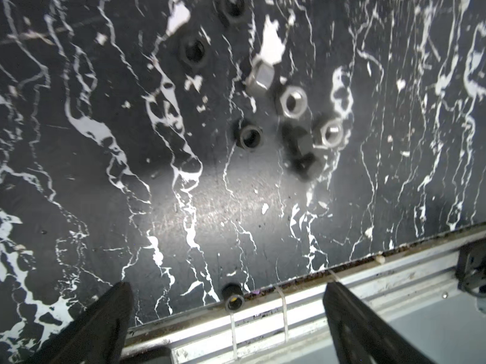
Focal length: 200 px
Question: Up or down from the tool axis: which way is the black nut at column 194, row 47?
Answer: Up.

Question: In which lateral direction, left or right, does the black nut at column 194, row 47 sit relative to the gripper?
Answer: Left.

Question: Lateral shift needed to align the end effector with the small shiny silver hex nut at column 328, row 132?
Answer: 3.7 inches to the right.

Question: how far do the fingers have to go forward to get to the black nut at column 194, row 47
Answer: Around 4.5 inches.

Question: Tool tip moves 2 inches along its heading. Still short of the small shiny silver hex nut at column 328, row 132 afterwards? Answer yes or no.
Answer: Yes.

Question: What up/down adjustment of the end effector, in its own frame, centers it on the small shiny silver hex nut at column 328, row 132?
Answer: 1.4 inches up.

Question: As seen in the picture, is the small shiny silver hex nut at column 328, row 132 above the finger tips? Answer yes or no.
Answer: Yes.

